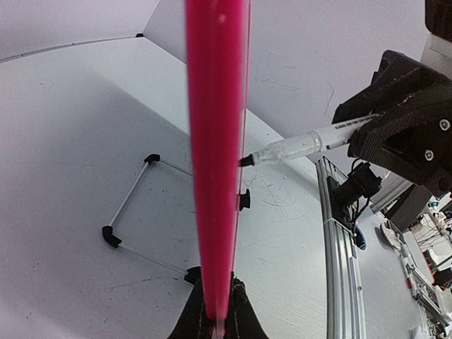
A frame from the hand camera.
If motion from the pink bar at pixel (222, 137)'s position to the marker at pixel (332, 137)'s position continued one more equal step, would it end up to the right or left of the marker at pixel (332, 137)?

Right.

Which edge of the image, left or right, is the gripper closer to than the marker at pixel (332, 137) is?

Left.

